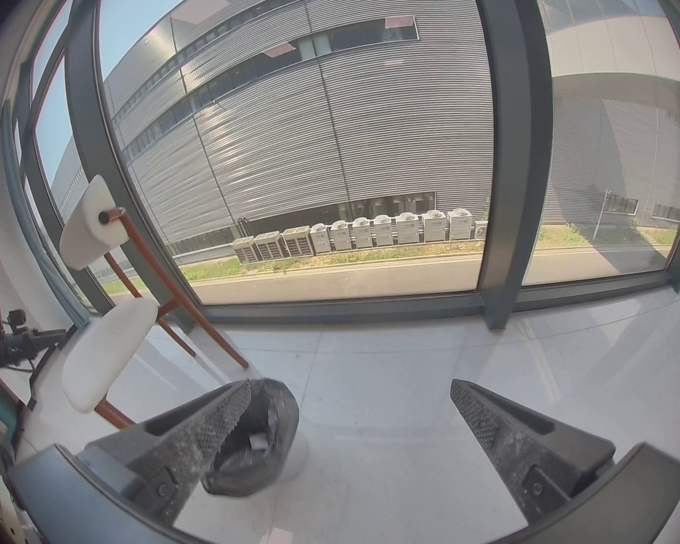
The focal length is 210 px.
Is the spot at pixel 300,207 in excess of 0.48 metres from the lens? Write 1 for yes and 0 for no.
1
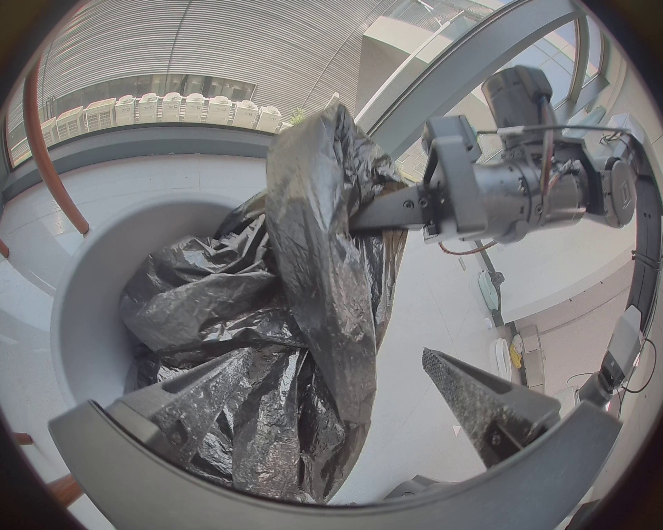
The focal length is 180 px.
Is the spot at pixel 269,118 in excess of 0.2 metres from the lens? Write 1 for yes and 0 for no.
1
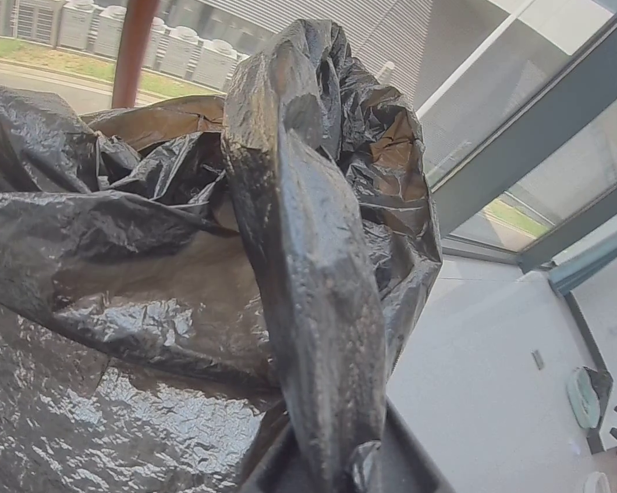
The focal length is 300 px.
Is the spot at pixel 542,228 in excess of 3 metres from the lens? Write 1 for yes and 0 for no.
0
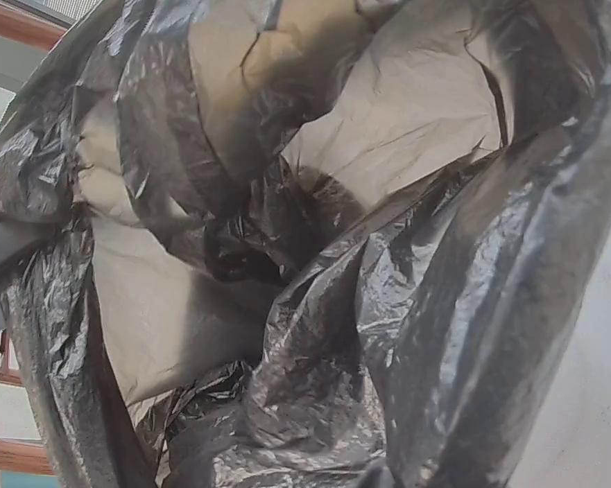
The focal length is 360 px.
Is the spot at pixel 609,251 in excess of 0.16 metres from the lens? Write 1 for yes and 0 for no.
1
